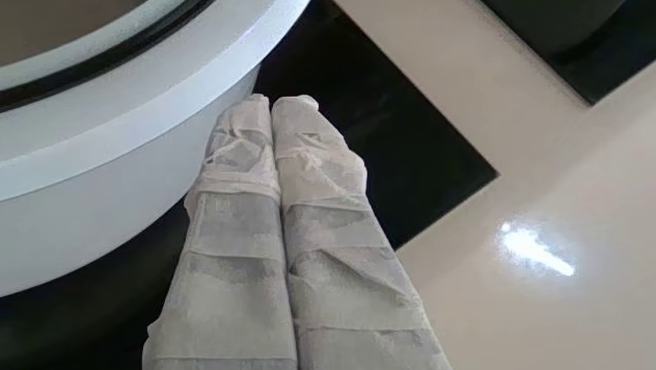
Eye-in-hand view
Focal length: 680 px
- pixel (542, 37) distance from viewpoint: 426 mm.
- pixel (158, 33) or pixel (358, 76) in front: Pixel (158, 33).
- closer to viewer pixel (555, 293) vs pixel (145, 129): Pixel (145, 129).
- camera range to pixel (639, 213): 389 mm.
